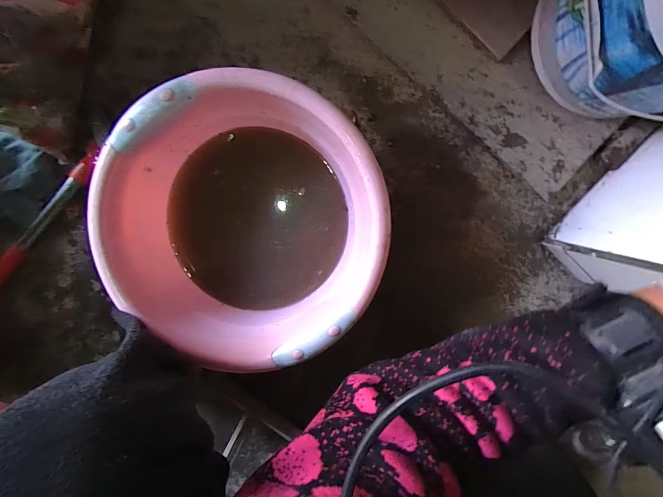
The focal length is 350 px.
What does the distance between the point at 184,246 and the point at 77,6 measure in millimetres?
330

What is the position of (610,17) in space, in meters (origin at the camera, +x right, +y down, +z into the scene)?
(0.277, -0.229, 0.342)

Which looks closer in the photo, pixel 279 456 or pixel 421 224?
pixel 279 456

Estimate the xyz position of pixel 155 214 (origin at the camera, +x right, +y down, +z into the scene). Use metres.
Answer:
(-0.242, -0.046, 0.475)

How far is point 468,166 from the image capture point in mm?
525

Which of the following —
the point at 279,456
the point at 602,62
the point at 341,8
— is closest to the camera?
the point at 279,456

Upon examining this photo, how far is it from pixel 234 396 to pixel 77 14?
581 millimetres

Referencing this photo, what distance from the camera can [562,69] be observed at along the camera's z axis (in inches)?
16.86

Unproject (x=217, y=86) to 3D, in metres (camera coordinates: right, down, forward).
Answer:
(-0.122, -0.174, 0.371)

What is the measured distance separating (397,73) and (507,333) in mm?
408

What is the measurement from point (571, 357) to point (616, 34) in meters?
0.338

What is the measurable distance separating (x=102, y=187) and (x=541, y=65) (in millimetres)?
579

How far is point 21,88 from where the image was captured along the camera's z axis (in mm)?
434

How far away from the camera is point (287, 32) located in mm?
500

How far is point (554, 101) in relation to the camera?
1.586ft

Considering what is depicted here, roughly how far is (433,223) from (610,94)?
25.9 cm

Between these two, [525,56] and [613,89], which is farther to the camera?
[525,56]

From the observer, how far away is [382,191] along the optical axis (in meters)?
0.387

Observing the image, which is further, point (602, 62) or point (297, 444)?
point (602, 62)

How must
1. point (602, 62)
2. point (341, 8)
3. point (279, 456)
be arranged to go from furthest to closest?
point (341, 8)
point (602, 62)
point (279, 456)

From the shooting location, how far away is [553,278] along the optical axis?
55.3cm

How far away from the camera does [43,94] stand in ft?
1.528

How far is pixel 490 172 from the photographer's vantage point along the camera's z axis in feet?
1.724
